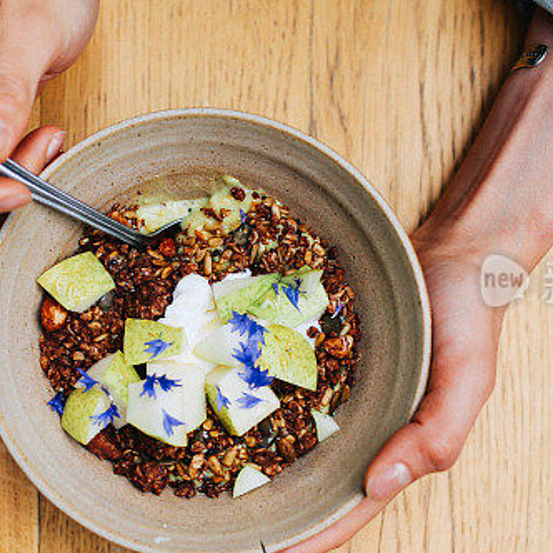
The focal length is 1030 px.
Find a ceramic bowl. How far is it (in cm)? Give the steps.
Location: (182, 172)
Opposite edges: (95, 532), (312, 139)
Apparent size = √((312 − 95)² + (532 − 139)²) = 449 px
Real size ≈ 17.3 cm
Depth = focal length × real size / apparent size = 1030 × 17.3 / 449 = 39.7 cm
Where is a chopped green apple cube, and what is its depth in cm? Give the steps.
Location: (169, 402)
Opposite edges: (152, 437), (185, 363)
Apparent size = √((185 − 152)² + (437 − 363)²) = 81 px
Real size ≈ 3.1 cm
Depth = focal length × real size / apparent size = 1030 × 3.1 / 81 = 39.4 cm
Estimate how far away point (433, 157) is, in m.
0.461
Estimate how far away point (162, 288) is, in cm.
40.7
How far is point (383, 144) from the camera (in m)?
0.459
